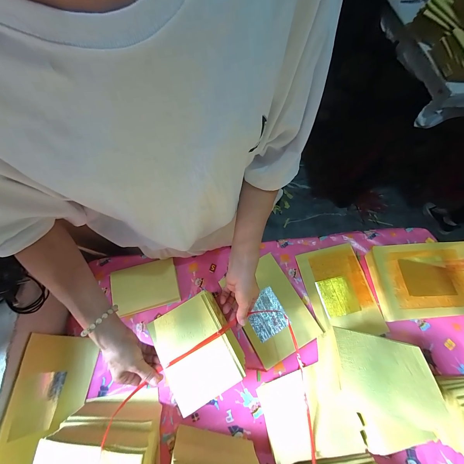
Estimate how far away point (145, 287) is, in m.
0.549
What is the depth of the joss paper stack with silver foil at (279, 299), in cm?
53.9
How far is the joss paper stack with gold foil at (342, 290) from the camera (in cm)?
55.5
